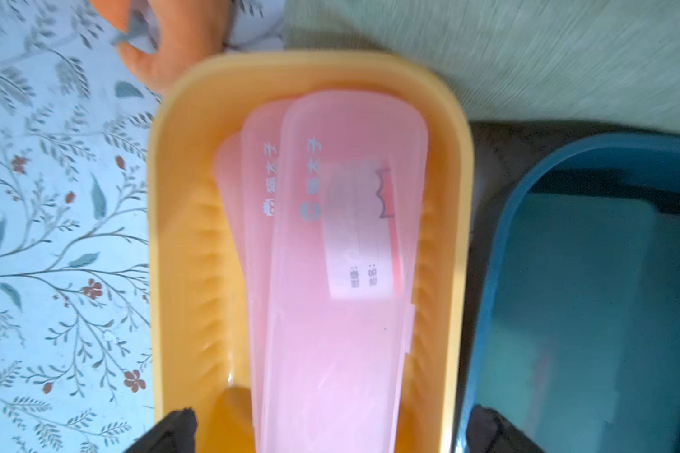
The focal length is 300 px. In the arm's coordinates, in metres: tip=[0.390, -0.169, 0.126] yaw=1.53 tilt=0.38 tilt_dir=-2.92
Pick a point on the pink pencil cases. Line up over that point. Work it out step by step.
Pink pencil cases: pixel (331, 315)
Where the gripper would land: (353, 346)
Gap right in the image ≈ -0.012 m
Gap up in the image ≈ 0.016 m
Image right, in the arm's axes = (cos(yaw), sin(yaw)) = (cos(1.53), sin(1.53)) = (0.041, 0.999)
Image up, in the arm's axes = (-sin(yaw), cos(yaw)) = (-0.999, 0.041)
Move = gap right · image right + gap up · image up = -0.012 · (0.041, 0.999) + 0.016 · (-0.999, 0.041) = (-0.016, -0.011) m
Target = tip + move = (0.390, -0.169) + (-0.016, -0.011) = (0.374, -0.180) m
Distance to move = √((-0.016)² + (-0.011)²) = 0.019 m
Already lined up (within 0.02 m)? 0.019 < 0.02, so yes
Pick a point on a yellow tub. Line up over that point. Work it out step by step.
Yellow tub: pixel (173, 249)
Where the gripper would land: (353, 346)
Gap right in the image ≈ -0.107 m
Gap up in the image ≈ 0.045 m
Image right, in the arm's axes = (cos(yaw), sin(yaw)) = (cos(1.53), sin(1.53)) = (0.041, 0.999)
Image up, in the arm's axes = (-sin(yaw), cos(yaw)) = (-0.999, 0.041)
Move = gap right · image right + gap up · image up = -0.107 · (0.041, 0.999) + 0.045 · (-0.999, 0.041) = (-0.049, -0.105) m
Target = tip + move = (0.390, -0.169) + (-0.049, -0.105) = (0.341, -0.274) m
Distance to move = √((-0.049)² + (-0.105)²) = 0.116 m
Already lined up (within 0.02 m)? 0.116 ≥ 0.02, so no
